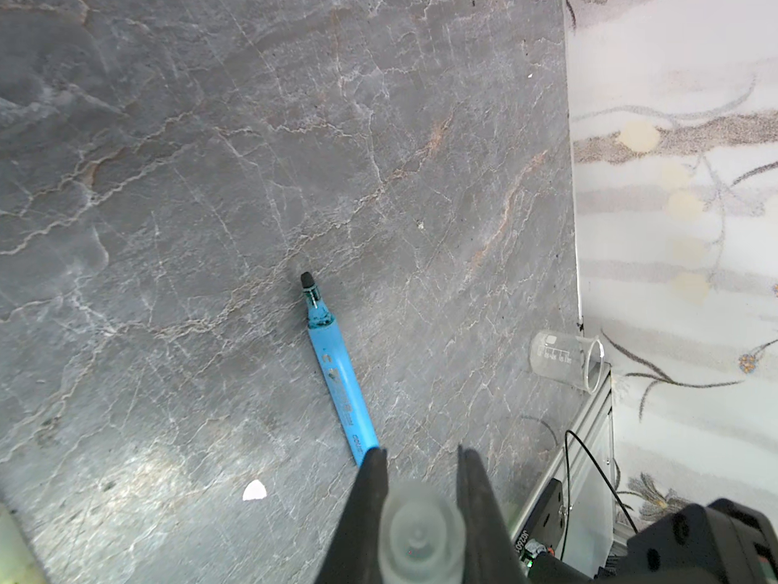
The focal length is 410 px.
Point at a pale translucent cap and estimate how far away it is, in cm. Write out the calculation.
Position in the image: (420, 546)
Opposite edges: (379, 544), (464, 544)
Span in the image = 464 - 379 = 85 px
Physical span ≈ 1.4 cm
Distance from the camera = focal length · physical span / span in the image = 410 · 1.4 / 85 = 6.8 cm
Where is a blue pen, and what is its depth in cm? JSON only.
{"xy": [321, 322], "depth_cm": 20.4}
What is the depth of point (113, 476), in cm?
15.0
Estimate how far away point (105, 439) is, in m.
0.147
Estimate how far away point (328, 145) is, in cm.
21.6
